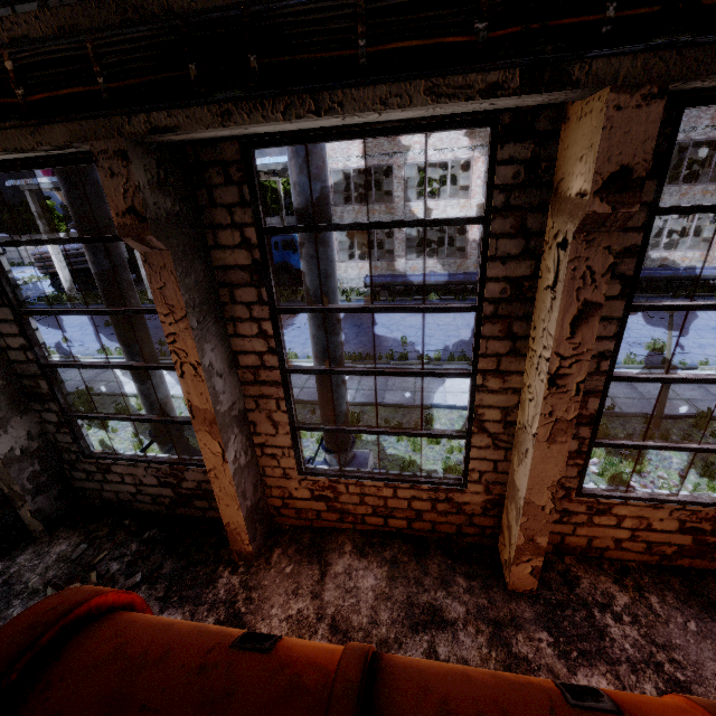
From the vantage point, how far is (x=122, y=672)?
3.17 metres

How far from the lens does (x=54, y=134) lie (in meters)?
3.55

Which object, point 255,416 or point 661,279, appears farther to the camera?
point 661,279

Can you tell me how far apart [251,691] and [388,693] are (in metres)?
1.15

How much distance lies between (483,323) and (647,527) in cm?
432

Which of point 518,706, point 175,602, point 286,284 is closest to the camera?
point 518,706

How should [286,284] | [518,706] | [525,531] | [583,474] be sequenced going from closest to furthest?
[518,706], [525,531], [583,474], [286,284]

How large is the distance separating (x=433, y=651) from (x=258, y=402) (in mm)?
4329

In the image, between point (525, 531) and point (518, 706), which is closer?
point (518, 706)

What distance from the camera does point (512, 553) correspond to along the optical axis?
527 cm

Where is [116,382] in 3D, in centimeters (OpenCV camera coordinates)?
(-960, 96, 1426)

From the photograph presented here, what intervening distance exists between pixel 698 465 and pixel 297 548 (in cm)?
930

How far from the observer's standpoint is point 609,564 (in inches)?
233

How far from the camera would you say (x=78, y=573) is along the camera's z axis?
639 cm

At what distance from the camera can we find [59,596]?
3.85m

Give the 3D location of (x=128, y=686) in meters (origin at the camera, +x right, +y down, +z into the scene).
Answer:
(-1.97, 2.82, 3.07)

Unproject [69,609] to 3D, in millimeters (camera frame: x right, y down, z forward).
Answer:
(-2941, 2564, 3654)

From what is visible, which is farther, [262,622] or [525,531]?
[262,622]

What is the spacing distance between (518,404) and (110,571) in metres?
7.52

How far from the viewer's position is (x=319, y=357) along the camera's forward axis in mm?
6410

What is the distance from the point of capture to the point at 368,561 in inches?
239

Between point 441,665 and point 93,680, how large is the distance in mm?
3119

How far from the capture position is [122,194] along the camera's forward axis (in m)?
3.67
